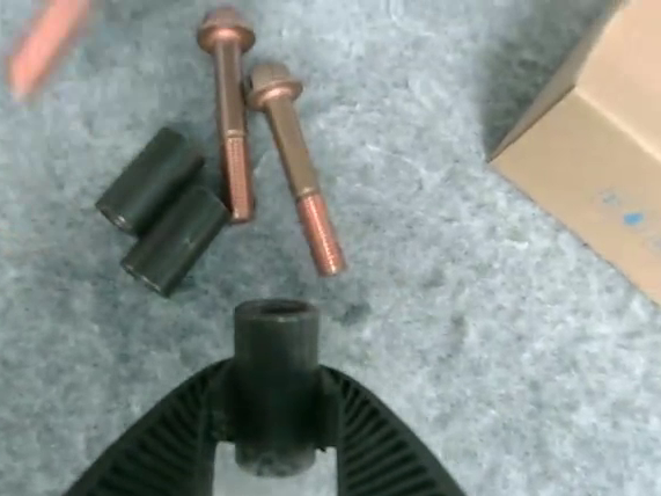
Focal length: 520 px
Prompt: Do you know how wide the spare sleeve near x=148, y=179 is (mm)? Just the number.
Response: 17

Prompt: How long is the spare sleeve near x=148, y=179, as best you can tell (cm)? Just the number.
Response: 3.6

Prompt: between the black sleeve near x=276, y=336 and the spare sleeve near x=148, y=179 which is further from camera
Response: spare sleeve

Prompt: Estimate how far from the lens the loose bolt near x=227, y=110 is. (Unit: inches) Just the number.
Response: 7.0

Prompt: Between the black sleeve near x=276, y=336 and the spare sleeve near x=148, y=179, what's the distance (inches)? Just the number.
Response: 3.1

